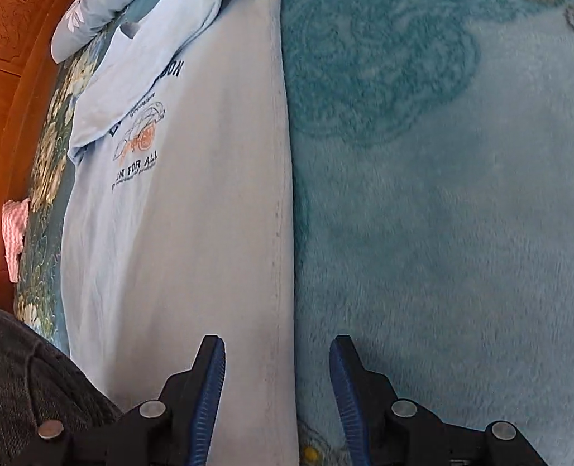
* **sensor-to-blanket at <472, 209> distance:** 10.4 centimetres
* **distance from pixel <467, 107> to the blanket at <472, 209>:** 3.8 centimetres
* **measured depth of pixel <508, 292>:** 9.1 centimetres
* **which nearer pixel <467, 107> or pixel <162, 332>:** Pixel <467, 107>
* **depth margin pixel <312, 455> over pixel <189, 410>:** 5.1 centimetres
